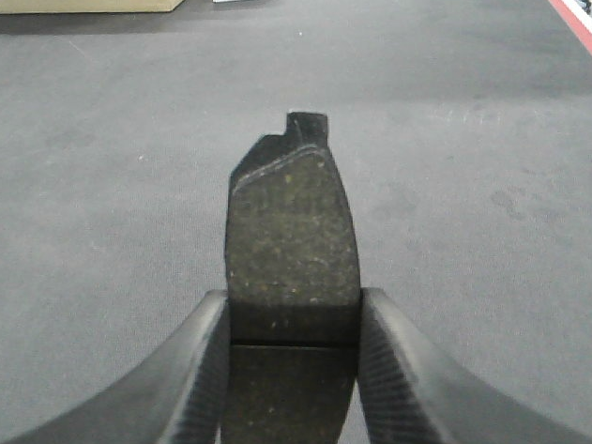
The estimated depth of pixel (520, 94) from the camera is 0.63 m.
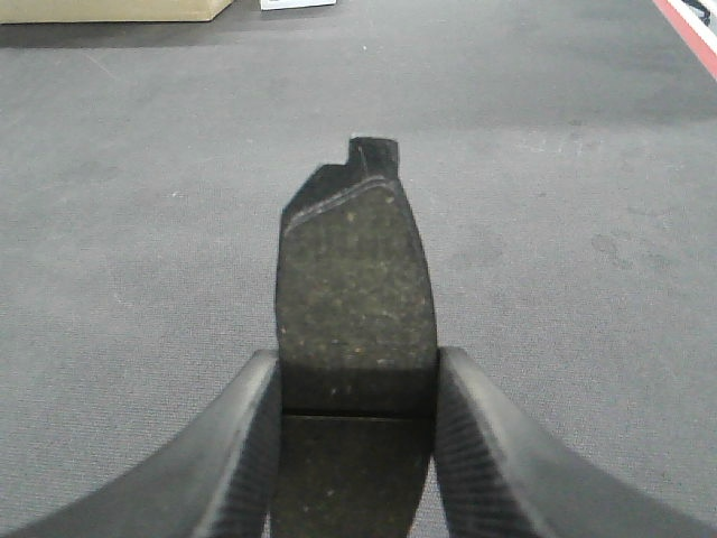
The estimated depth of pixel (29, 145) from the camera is 0.69 m.
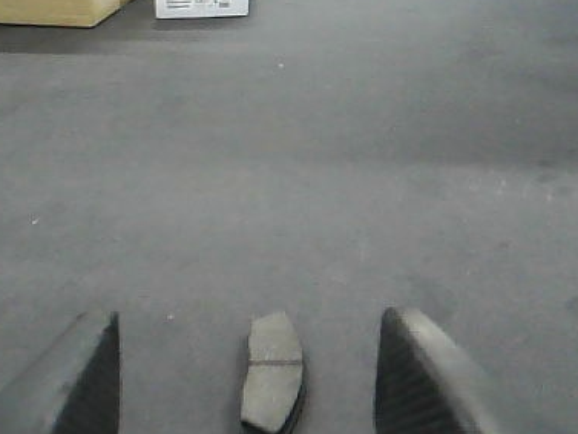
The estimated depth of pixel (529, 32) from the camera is 1.02 m.
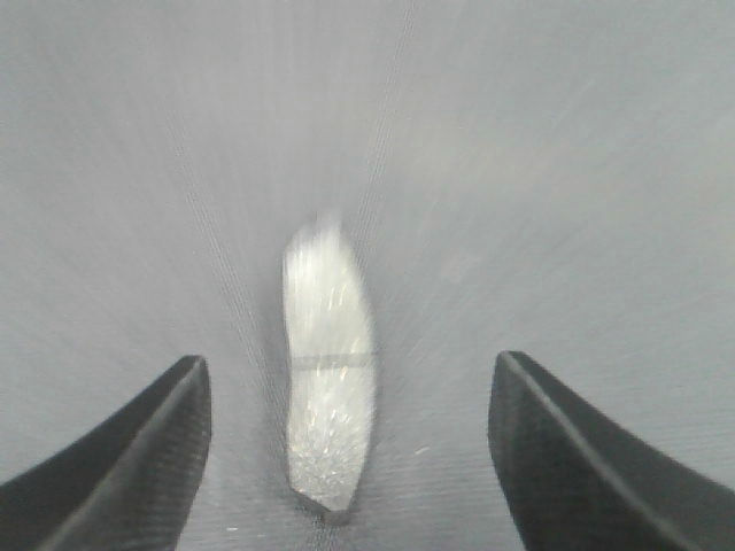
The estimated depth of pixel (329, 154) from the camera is 0.27 m.
